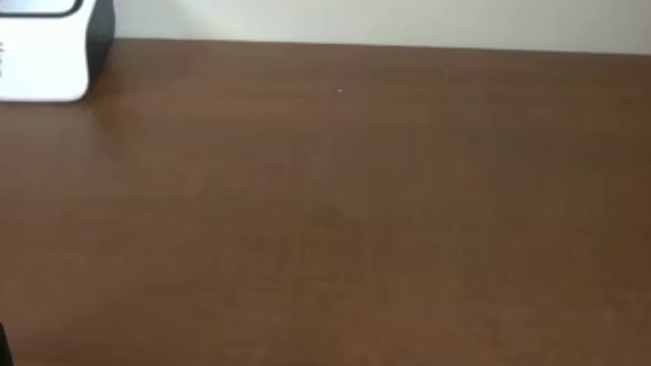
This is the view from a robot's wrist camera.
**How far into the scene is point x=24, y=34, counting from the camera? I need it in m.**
0.484

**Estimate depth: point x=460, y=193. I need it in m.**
0.424

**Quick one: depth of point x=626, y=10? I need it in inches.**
23.3

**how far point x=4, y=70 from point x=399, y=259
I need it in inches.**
13.5

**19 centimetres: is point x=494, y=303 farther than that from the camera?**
yep

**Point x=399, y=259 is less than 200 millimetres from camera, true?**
nope

